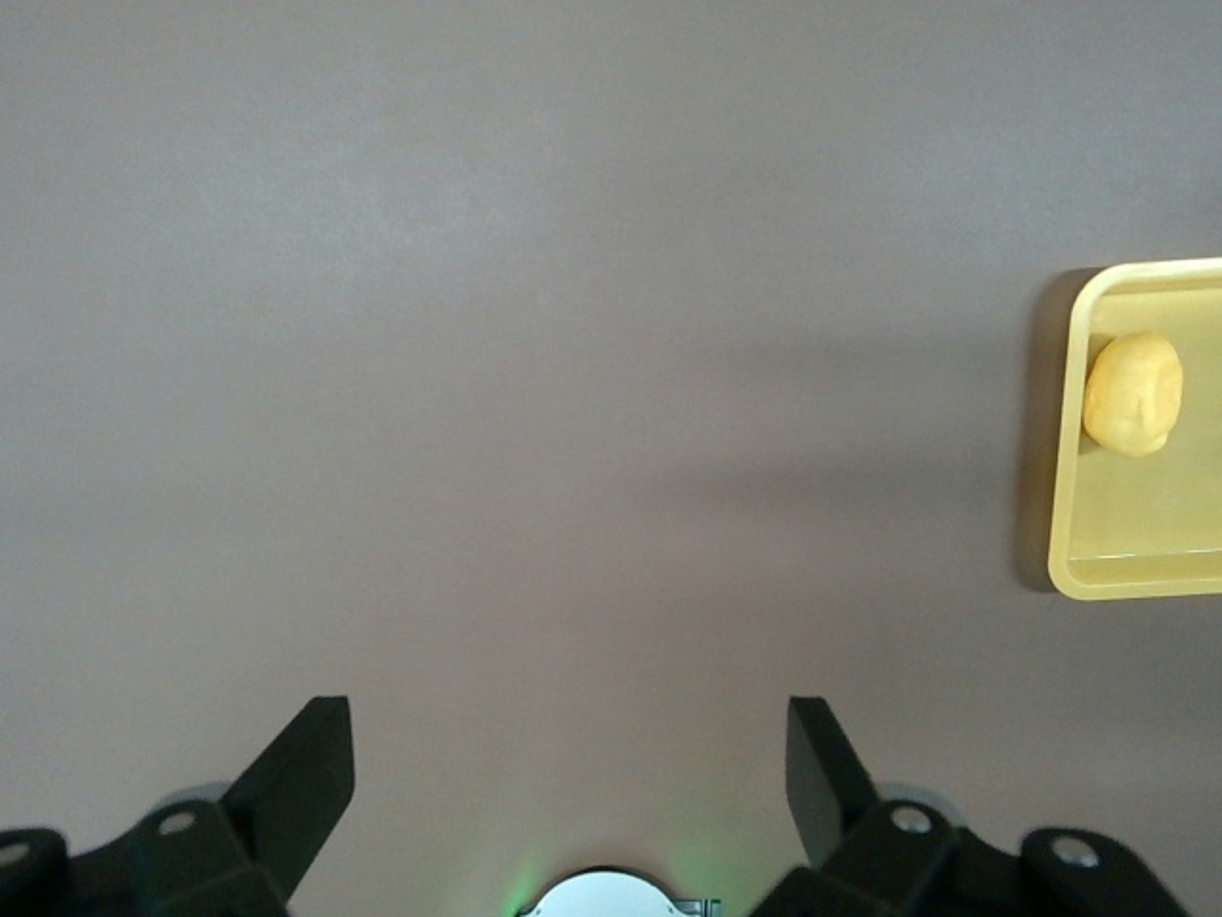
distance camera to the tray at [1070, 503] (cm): 57
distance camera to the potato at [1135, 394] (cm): 51
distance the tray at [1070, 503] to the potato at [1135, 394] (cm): 10
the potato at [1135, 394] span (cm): 9
